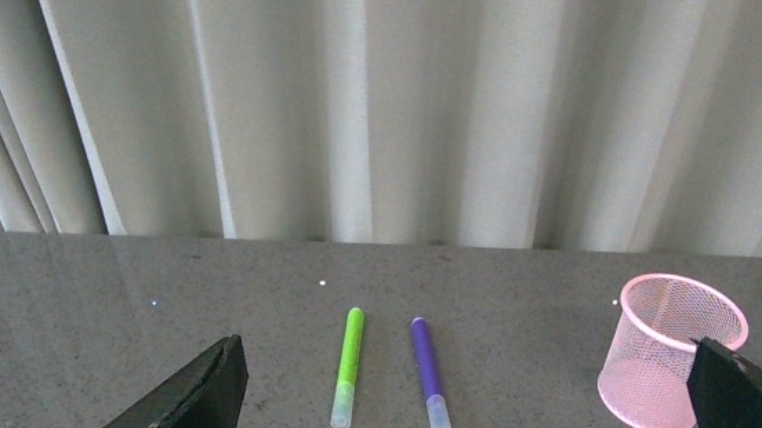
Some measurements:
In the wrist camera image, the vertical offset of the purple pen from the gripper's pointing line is 25.9 centimeters down.
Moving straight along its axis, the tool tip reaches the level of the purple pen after 22.5 centimeters.
